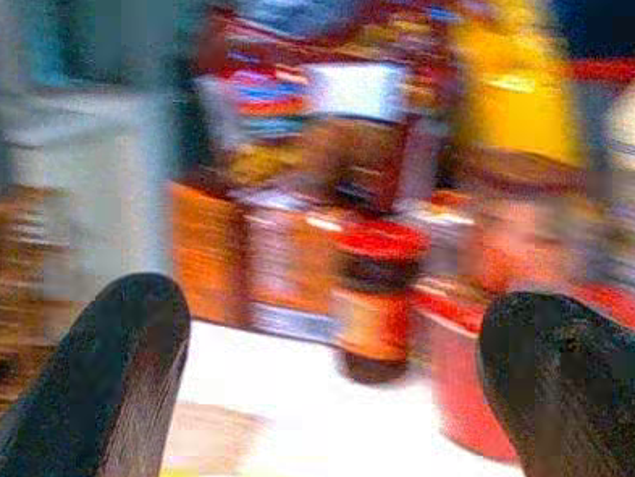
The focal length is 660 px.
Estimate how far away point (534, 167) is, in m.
0.371
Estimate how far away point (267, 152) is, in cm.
47.8
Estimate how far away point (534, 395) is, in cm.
8.6
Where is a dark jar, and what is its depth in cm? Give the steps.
Location: (382, 251)
Edge pixels: (367, 383), (386, 222)
Size in pixels = √((386 − 367)² + (383 − 222)²) = 162 px
True size ≈ 11.0 cm
Distance from the camera = focal length × true size / size in pixels = 660 × 11.0 / 162 = 44.8 cm
